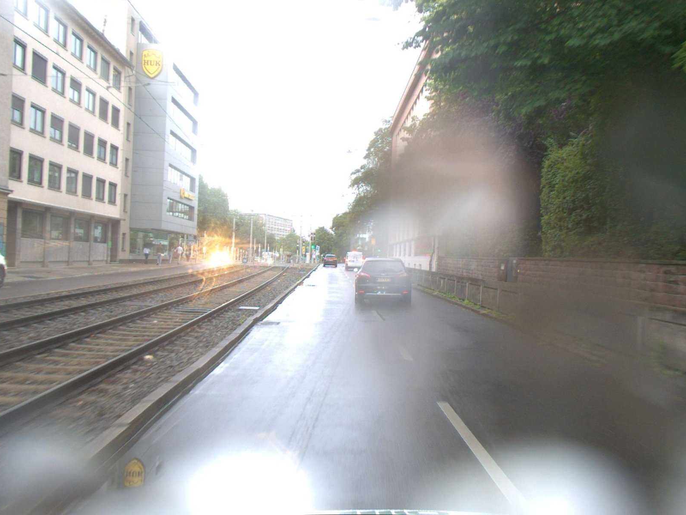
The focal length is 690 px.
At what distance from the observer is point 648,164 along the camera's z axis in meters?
16.1

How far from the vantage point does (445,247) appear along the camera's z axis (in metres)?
42.7

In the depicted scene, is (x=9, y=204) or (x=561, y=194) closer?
(x=561, y=194)

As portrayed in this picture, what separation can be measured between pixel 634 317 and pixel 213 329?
7502 mm

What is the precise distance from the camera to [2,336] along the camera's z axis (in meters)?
11.3

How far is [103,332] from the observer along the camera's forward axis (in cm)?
1258

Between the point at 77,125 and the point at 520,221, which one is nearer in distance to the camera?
the point at 520,221

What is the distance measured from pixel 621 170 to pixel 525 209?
11818 millimetres

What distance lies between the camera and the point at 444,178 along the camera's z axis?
3424cm

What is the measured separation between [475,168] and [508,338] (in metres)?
17.5

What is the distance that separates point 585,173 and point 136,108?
171 ft

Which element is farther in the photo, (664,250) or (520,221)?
(520,221)

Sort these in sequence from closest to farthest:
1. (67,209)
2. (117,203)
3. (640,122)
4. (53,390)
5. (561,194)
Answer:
(53,390) → (640,122) → (561,194) → (67,209) → (117,203)

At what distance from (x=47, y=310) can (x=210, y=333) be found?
611 centimetres

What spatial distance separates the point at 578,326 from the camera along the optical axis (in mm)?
12398

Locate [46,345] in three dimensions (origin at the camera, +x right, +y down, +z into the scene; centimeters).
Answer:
(-439, 124, 1035)

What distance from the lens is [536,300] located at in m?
15.1

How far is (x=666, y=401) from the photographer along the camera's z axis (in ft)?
24.6

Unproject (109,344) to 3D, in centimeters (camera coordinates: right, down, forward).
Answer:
(-383, 136, 1146)

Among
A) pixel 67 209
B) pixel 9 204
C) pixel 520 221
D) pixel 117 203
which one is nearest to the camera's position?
pixel 520 221

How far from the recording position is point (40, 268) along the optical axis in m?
41.1

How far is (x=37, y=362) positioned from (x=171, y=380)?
2.71 m

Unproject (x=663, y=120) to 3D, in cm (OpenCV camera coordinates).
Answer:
(687, -279, 1466)
